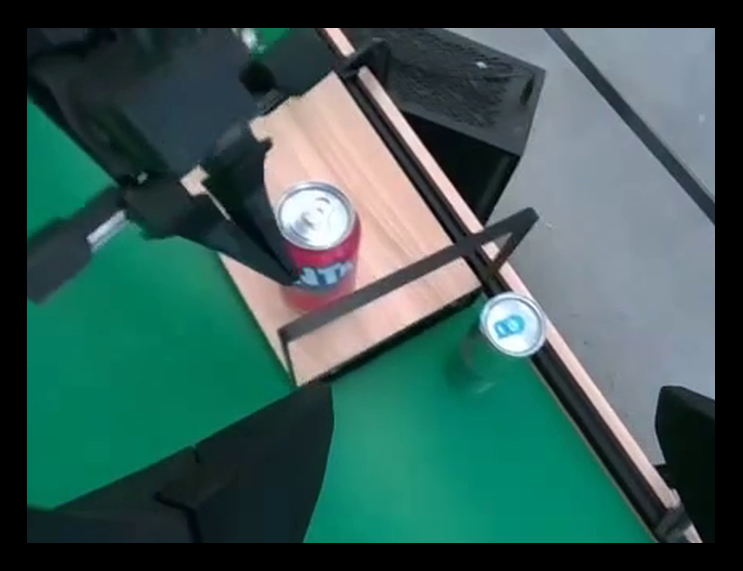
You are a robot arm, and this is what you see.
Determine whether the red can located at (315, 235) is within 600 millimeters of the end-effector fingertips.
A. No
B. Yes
B
